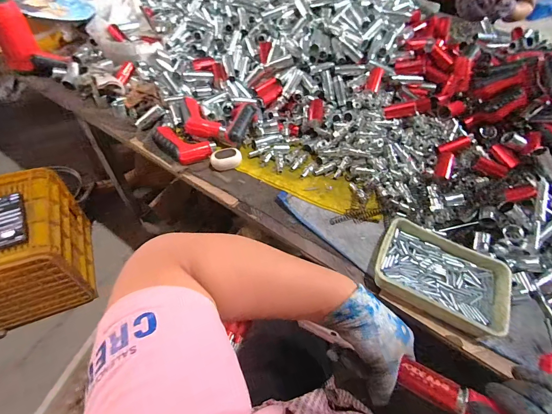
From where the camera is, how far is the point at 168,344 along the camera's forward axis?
22.1 cm

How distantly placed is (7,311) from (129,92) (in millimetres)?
752

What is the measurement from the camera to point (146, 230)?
1187 mm

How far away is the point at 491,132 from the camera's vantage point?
2.148ft

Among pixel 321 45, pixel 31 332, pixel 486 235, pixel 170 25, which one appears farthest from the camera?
pixel 31 332

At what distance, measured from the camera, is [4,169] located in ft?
4.29

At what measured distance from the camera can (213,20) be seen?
81.8 centimetres

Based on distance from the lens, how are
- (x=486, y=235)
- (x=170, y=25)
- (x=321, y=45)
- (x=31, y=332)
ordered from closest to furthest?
(x=486, y=235)
(x=321, y=45)
(x=170, y=25)
(x=31, y=332)

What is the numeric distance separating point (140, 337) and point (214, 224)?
3.085 ft

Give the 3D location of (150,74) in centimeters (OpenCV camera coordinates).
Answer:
(-31.6, -33.2, 75.8)

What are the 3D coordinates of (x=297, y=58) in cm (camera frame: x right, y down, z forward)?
(5.1, -34.9, 70.9)

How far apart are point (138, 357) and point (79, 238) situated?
0.99 metres

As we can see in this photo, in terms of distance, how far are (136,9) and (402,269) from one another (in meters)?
0.98

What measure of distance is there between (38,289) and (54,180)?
0.32 metres

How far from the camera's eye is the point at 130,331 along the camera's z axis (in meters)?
0.22

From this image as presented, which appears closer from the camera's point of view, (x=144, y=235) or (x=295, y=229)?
(x=295, y=229)

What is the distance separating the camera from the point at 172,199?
43.54 inches

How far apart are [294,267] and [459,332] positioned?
0.33m

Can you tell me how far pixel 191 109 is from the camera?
0.66 m

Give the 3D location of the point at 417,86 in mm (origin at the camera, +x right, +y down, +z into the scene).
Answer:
(324, -277, 692)

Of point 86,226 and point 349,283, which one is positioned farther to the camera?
point 86,226

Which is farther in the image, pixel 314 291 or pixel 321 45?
pixel 321 45

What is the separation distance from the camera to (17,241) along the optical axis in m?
0.75
